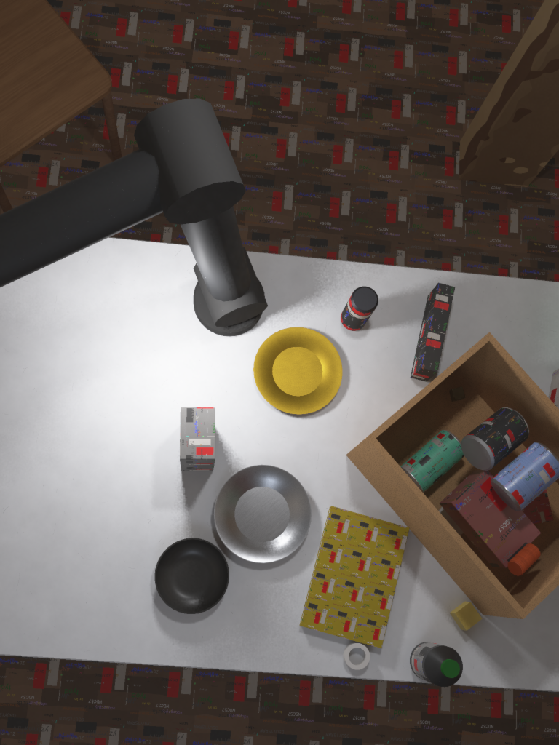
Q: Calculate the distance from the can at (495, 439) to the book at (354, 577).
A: I'd say 0.37 meters.
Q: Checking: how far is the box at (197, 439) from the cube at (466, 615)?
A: Roughly 0.61 meters.
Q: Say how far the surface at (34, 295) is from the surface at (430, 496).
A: Around 0.87 meters.
